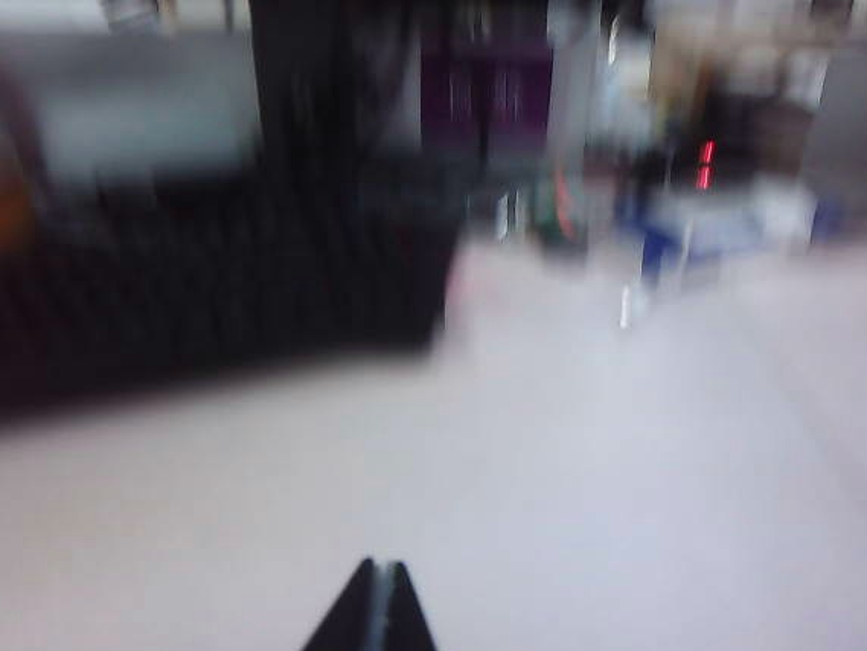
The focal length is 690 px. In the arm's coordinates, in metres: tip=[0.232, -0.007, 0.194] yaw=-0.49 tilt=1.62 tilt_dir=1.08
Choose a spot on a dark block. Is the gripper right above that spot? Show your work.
Dark block: at (194, 308)
Where the gripper would land: below the image
Error right in the image ≈ -0.154 m
Error up in the image ≈ 0.314 m
Image right, in the arm's axes = (cos(yaw), sin(yaw)) = (cos(-0.49), sin(-0.49)) = (0.882, -0.471)
Image up, in the arm's axes = (-sin(yaw), cos(yaw)) = (0.471, 0.882)
Move = error right × image right + error up × image up = -0.154 × (0.882, -0.471) + 0.314 × (0.471, 0.882) = (0.012, 0.349) m
Goal = tip + move = (0.232, -0.007) + (0.012, 0.349) = (0.244, 0.342) m
Distance to move = √(0.012² + 0.349²) = 0.349 m
Lined up (within 0.02 m)? 0.349 ≥ 0.02, so no
